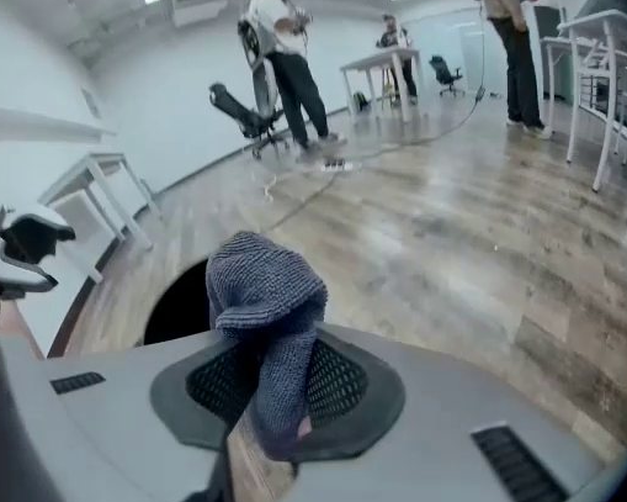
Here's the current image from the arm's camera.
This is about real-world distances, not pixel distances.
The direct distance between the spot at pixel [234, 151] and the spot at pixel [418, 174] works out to 332.8cm.
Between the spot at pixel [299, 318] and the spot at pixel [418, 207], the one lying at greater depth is the spot at pixel [418, 207].
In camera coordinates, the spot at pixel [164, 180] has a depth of 250.8cm.
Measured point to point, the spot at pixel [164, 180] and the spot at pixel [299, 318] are 378.0cm apart.
